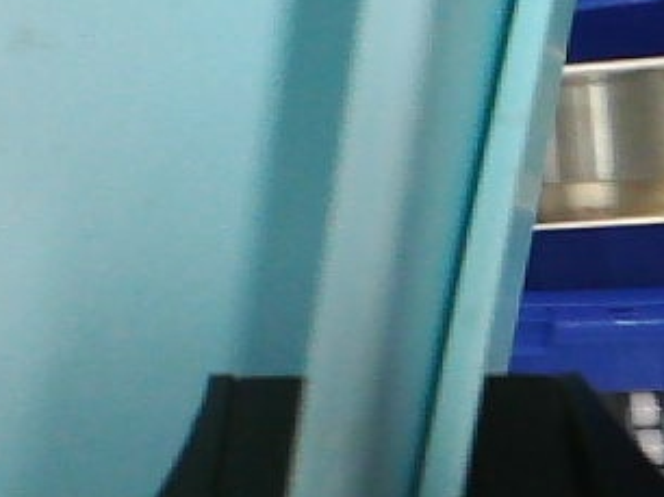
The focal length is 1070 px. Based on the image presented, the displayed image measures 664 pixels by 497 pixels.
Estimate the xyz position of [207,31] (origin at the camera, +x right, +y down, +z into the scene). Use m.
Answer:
(-0.021, -0.036, 0.179)

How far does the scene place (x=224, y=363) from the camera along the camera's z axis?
7.39 inches

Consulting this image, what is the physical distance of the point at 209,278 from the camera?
0.615 ft

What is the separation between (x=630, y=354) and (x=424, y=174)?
0.820m

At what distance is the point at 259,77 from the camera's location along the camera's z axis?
0.180 m

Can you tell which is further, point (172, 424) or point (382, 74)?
point (172, 424)

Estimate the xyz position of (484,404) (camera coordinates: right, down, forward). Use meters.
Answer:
(0.014, 0.015, 0.101)

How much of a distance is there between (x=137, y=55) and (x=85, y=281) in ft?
0.133

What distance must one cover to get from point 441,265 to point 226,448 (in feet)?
0.081

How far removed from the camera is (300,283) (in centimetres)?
18.2

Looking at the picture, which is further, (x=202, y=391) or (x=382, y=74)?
(x=202, y=391)

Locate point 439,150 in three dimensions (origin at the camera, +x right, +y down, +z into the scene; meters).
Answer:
(0.009, -0.008, 0.090)

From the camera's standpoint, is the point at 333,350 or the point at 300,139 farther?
the point at 300,139

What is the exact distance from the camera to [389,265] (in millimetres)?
85

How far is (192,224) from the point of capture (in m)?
0.186

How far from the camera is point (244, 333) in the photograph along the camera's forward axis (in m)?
0.187

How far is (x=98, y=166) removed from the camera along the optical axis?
0.613ft

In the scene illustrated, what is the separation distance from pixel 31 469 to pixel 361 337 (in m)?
0.133

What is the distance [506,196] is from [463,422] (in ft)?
0.073

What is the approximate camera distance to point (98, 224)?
0.188 metres

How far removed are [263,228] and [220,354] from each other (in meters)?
0.023
